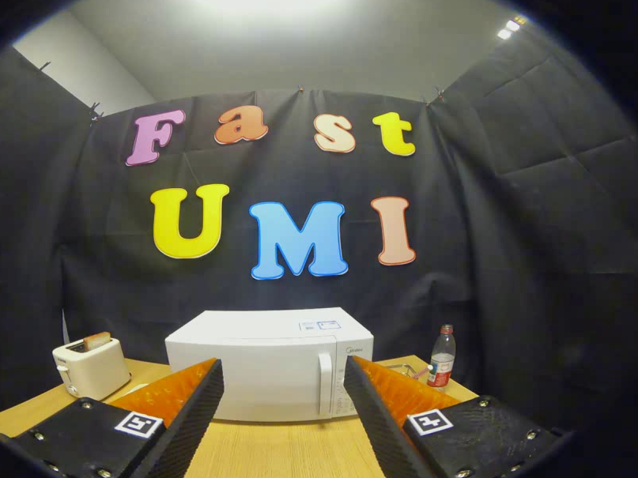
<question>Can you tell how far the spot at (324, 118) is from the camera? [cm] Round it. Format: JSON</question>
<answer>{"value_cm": 106}</answer>
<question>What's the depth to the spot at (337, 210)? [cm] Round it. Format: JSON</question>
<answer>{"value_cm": 97}</answer>
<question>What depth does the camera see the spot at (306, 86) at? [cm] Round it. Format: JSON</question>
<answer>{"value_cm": 115}</answer>
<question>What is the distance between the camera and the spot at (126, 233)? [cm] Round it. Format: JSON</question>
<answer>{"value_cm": 80}</answer>
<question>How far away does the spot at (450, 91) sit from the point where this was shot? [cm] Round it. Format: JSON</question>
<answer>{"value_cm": 92}</answer>
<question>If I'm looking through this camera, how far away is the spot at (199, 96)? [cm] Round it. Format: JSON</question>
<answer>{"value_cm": 99}</answer>
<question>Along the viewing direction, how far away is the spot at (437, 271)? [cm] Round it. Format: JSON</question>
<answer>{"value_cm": 92}</answer>
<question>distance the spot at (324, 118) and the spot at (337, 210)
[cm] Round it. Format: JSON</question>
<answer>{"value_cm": 51}</answer>
